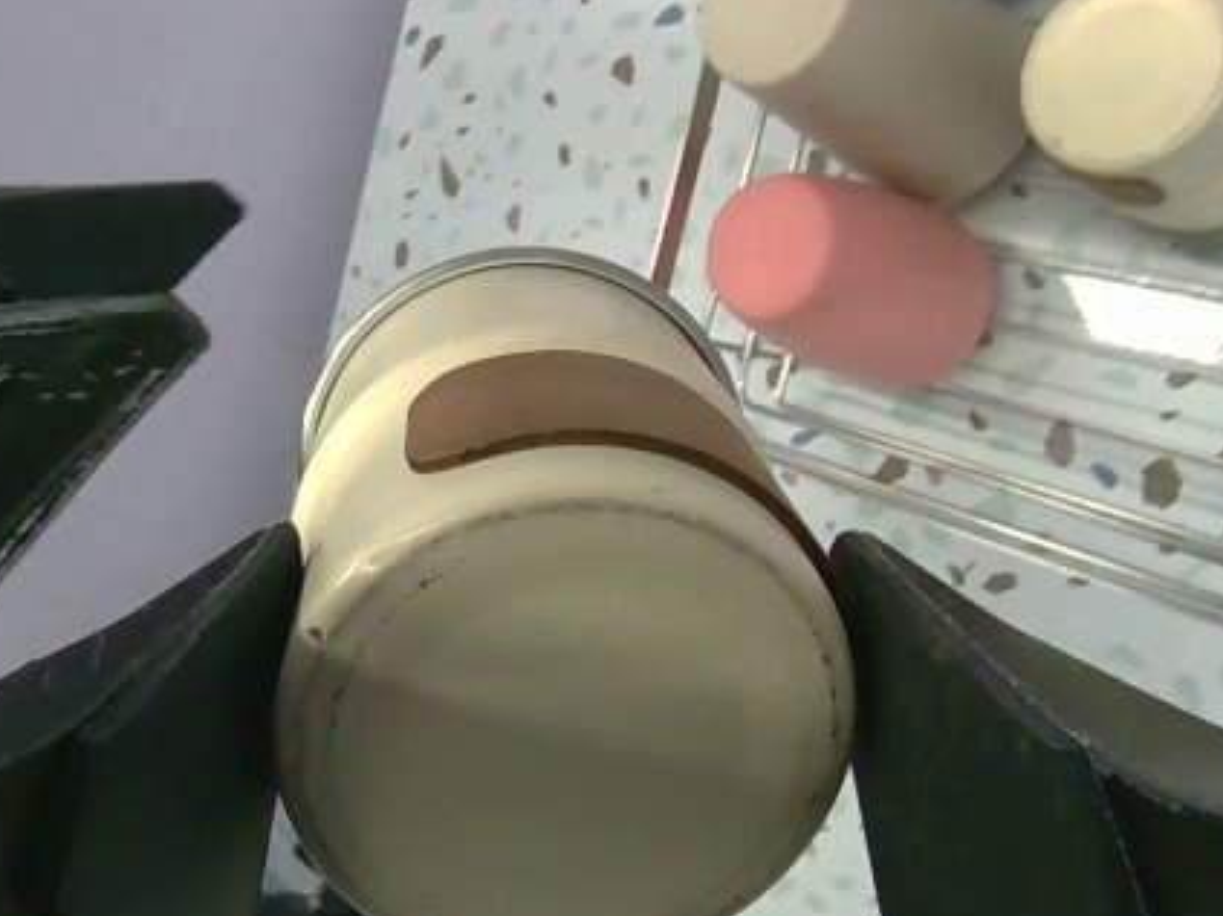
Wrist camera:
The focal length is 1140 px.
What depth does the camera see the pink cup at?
39cm
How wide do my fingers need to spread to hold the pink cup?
7cm
